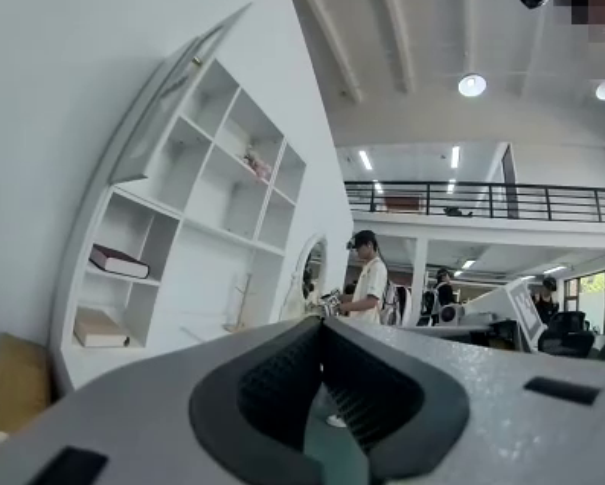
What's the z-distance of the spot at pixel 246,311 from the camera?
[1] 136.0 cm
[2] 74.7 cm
1
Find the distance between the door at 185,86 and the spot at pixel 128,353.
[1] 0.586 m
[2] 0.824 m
2
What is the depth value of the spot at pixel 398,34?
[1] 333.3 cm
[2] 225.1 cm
1
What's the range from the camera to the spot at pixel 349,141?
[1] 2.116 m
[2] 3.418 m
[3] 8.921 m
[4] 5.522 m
4
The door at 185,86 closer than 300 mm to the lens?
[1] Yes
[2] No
2
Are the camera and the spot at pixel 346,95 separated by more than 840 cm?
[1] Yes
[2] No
2
